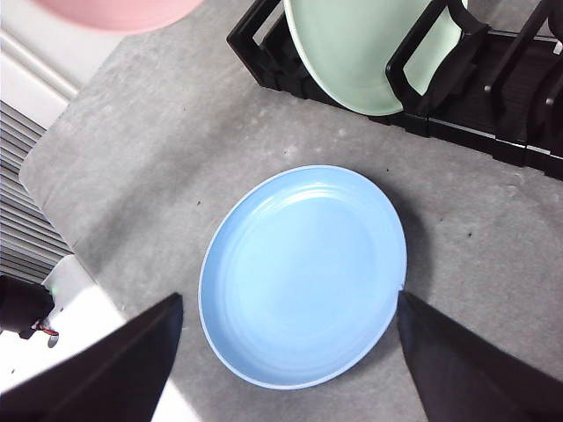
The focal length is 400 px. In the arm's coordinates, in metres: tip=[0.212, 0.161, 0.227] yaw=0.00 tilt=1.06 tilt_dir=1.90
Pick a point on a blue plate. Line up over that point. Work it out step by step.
Blue plate: pixel (303, 272)
Where the gripper would land: (436, 403)
Error right in the picture ≈ -0.090 m
Error up in the picture ≈ 0.111 m
Picture right, in the arm's axes = (cos(yaw), sin(yaw)) = (cos(0.00), sin(0.00)) = (1.000, 0.000)
Picture up, in the arm's axes = (-sin(yaw), cos(yaw)) = (0.000, 1.000)
Move = error right × picture right + error up × picture up = -0.090 × (1.000, 0.000) + 0.111 × (0.000, 1.000) = (-0.090, 0.111) m
New position = tip + move = (0.212, 0.161) + (-0.090, 0.111) = (0.122, 0.272) m
Length of the move = √((-0.090)² + 0.111²) = 0.143 m
Lined up before the move (within 0.02 m)? 0.143 ≥ 0.02, so no
